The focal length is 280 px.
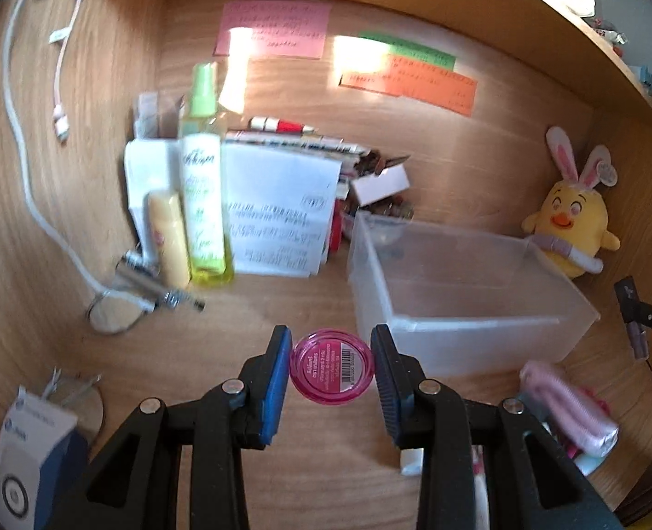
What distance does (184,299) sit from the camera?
254mm

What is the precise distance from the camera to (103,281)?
0.795ft

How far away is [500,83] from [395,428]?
493mm

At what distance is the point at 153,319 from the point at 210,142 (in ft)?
0.551

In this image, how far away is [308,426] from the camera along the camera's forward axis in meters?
0.174

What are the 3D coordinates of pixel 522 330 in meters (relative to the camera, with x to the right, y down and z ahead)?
(0.156, 0.052, 0.181)

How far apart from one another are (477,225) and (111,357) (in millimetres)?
563

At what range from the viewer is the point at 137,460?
0.042m

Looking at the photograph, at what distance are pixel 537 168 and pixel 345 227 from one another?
39.8cm

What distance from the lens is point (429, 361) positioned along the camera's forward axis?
195 millimetres

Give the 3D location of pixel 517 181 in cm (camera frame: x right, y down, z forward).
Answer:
(35.1, -15.3, 41.8)

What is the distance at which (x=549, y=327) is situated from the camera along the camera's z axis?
0.184 meters

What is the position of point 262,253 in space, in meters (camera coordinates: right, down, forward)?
(-0.069, -0.012, 0.304)

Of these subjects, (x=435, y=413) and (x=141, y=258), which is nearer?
(x=435, y=413)

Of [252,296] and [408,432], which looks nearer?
[408,432]

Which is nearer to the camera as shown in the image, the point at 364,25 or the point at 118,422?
the point at 118,422

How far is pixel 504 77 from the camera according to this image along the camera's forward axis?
31.2 cm

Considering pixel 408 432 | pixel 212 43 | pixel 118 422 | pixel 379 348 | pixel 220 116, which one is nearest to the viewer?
pixel 408 432

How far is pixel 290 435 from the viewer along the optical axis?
166 millimetres

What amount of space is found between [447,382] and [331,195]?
19.6 cm

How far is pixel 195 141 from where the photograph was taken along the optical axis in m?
0.190

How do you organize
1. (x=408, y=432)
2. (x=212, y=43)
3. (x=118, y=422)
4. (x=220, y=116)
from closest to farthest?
(x=408, y=432), (x=118, y=422), (x=220, y=116), (x=212, y=43)

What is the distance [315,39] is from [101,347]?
0.426m
